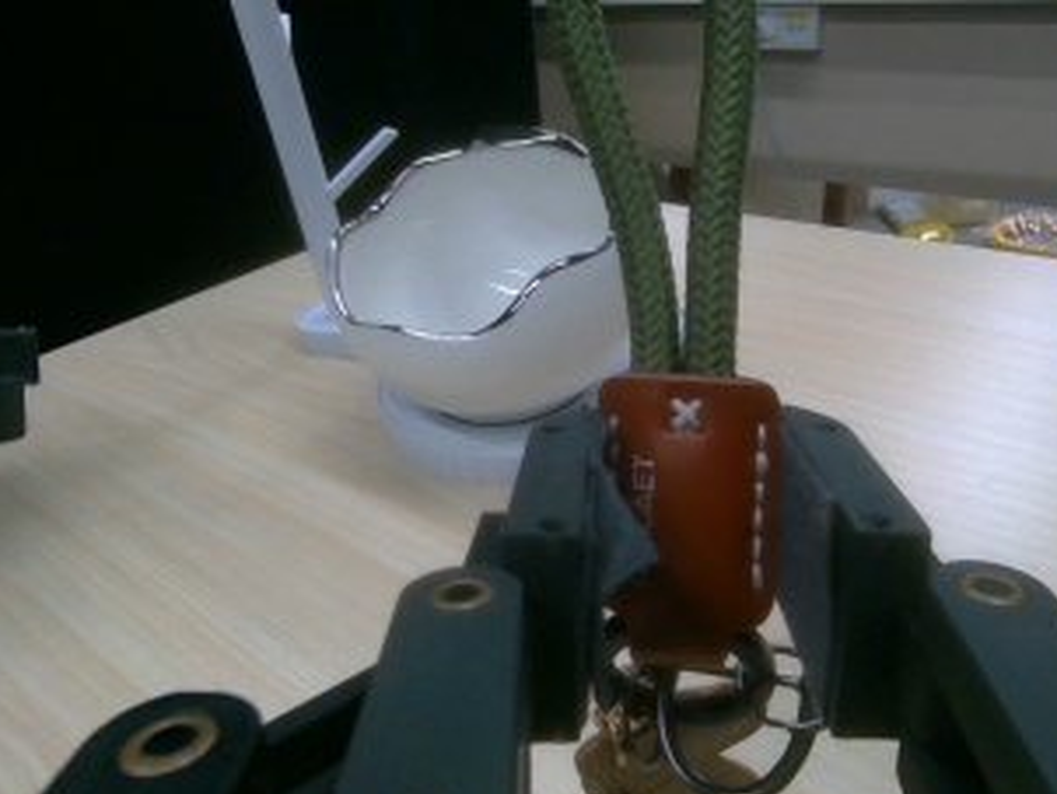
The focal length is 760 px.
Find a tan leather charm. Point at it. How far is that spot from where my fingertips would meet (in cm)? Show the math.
Where the fingertips would meet: pixel (674, 464), depth ≈ 11.2 cm
Tan leather charm: pixel (694, 424), depth ≈ 8.2 cm
Ahead = object depth − fingertip depth = 8.2 − 11.2 = -3.0 cm
Right of the fingertips ≈ 0.0 cm
Down from the fingertips ≈ -0.6 cm
Straight-line distance = √(ahead² + right² + down²) = √((-3.0)² + 0.0² + (-0.6)²) = 3.1 cm
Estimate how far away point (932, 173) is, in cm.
154.3
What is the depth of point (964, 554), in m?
0.26
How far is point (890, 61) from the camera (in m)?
1.46
